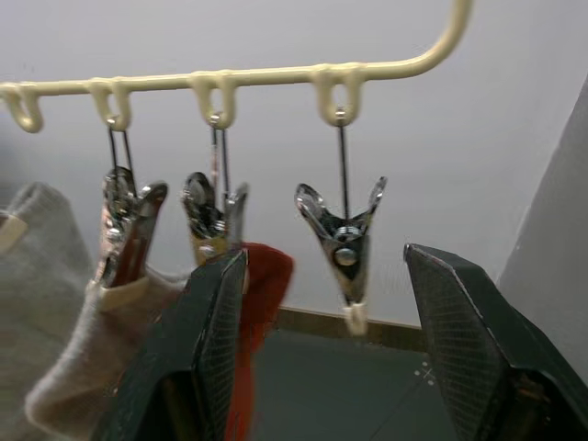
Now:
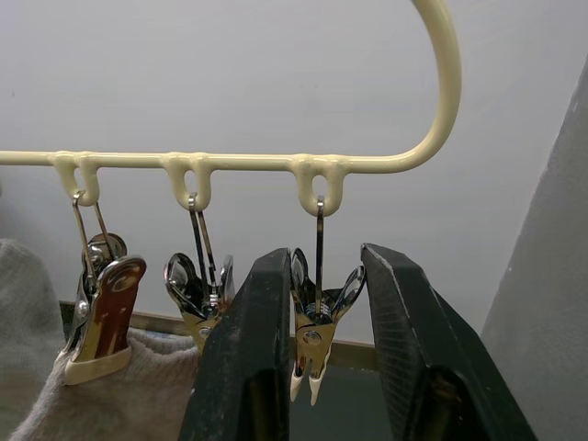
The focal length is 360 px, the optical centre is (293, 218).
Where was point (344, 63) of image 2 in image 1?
[353, 36]
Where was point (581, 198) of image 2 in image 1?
out of view
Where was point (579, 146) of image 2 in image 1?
out of view
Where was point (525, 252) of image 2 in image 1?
[533, 229]
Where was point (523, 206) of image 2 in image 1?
[532, 183]
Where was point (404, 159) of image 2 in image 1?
moved
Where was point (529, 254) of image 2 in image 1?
[536, 231]
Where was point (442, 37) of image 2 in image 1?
out of view
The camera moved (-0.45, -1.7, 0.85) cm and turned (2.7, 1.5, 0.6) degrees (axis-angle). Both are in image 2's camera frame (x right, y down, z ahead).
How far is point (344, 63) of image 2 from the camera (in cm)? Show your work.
Match in image 1: (353, 36)
Lens distortion: small
With the camera's turn undone = (353, 36) rotated by (-2.7, -1.5, -0.6) degrees = (340, 57)
Parallax in y = 57 - 63 = -6 px, too small to triangulate
Depth by eye: about 66.9 cm
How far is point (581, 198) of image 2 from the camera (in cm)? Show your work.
Match in image 1: out of view, so can't triangulate
Depth by eye: about 58.6 cm
